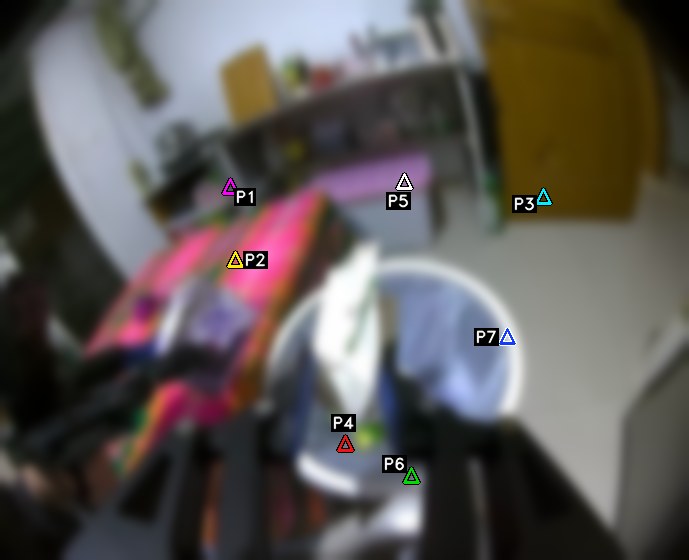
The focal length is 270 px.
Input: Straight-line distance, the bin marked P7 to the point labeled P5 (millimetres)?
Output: 794 millimetres
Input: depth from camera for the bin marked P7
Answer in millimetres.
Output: 200 millimetres
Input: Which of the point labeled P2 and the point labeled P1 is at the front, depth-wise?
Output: the point labeled P2
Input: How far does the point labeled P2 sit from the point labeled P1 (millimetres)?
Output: 862 millimetres
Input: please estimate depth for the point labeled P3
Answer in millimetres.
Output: 852 millimetres
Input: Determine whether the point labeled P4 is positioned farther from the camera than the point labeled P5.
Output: no
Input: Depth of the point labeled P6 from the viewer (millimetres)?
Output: 159 millimetres
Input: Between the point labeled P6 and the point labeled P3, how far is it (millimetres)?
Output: 1201 millimetres
